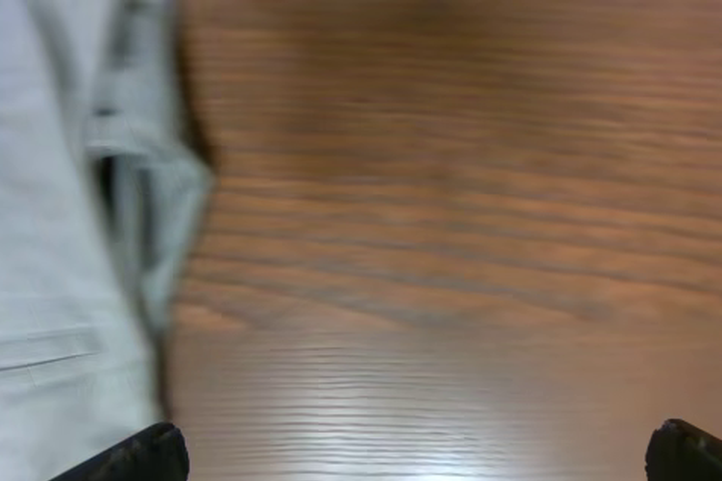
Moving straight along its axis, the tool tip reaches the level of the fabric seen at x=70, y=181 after 4.5 inches.
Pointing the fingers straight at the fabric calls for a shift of 5.3 inches to the left and 0.8 inches up.
